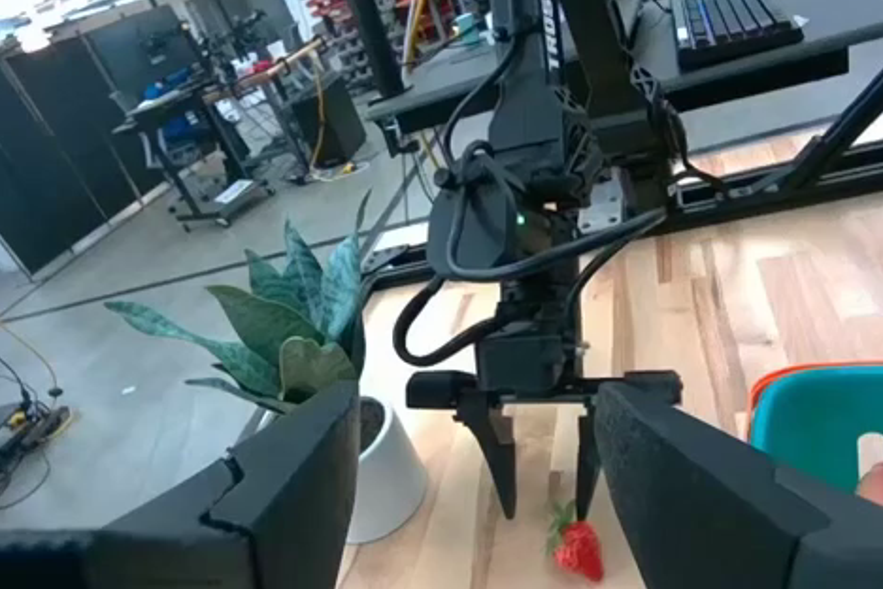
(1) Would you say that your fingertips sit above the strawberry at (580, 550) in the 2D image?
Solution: yes
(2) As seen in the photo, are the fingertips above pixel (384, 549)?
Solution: yes
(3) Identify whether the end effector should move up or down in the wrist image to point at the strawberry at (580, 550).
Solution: down
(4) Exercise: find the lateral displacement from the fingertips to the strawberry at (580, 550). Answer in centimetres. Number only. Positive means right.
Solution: 10.0
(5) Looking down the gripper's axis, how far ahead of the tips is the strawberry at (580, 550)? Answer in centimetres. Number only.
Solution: 25.3
